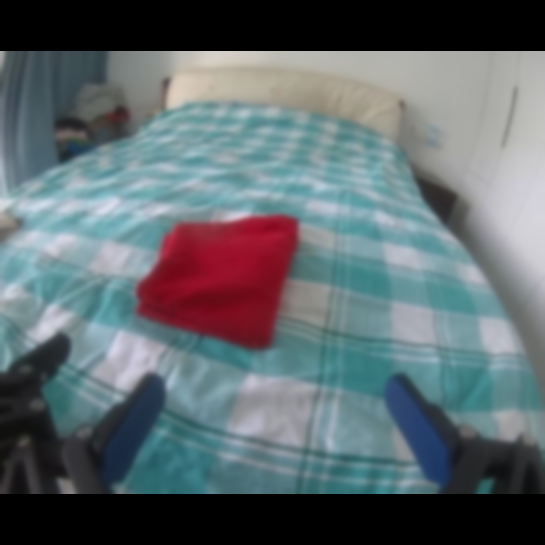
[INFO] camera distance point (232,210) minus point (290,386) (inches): 12
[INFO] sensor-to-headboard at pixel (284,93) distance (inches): 54
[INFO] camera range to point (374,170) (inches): 41
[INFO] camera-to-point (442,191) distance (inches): 52
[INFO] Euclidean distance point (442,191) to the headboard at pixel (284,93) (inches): 46
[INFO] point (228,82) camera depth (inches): 55
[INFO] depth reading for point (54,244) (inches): 17
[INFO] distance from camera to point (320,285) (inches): 15
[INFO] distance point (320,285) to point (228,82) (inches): 67
